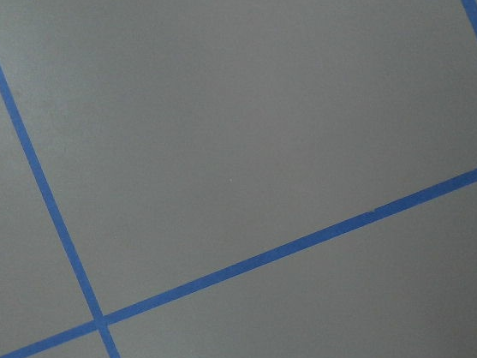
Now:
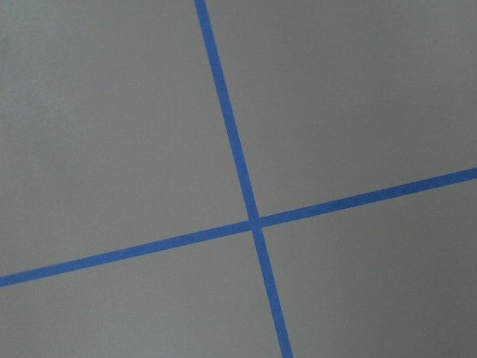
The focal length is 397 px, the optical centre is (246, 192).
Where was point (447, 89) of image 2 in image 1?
[261, 160]
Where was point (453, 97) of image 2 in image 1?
[269, 167]
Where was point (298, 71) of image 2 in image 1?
[112, 166]
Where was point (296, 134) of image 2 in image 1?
[122, 228]
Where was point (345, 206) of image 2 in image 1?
[183, 294]
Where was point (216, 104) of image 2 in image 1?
[42, 210]
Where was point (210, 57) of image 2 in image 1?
[28, 166]
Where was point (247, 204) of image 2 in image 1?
[89, 305]
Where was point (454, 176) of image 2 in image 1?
[285, 248]
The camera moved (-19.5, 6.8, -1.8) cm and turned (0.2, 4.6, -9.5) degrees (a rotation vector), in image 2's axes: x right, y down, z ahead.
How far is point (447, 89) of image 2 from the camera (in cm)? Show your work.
Same point in image 1: (261, 160)
Lens distortion: small
With the camera's turn undone = (261, 160) rotated by (-0.2, -4.6, 9.5) degrees = (234, 162)
Disparity in x = 234 - 447 = -213 px
Pixels from centre = 234 - 246 = -12 px
Depth = (focal length · move right - pixels from centre · move ahead) / disparity = (397 · (-19.5) - (-12) · (-1.8)) / (-213) = (-7741.5 - 21.6) / (-213) = -7763.1 / (-213) = 36.4 cm
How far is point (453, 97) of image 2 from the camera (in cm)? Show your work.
Same point in image 1: (269, 167)
Lens distortion: small
With the camera's turn undone = (269, 167) rotated by (-0.2, -4.6, 9.5) degrees = (241, 170)
Disparity in x = 241 - 453 = -212 px
Pixels from centre = 241 - 246 = -5 px
Depth = (focal length · move right - pixels from centre · move ahead) / disparity = (397 · (-19.5) - (-5) · (-1.8)) / (-212) = (-7741.5 - 9) / (-212) = -7750.5 / (-212) = 36.6 cm
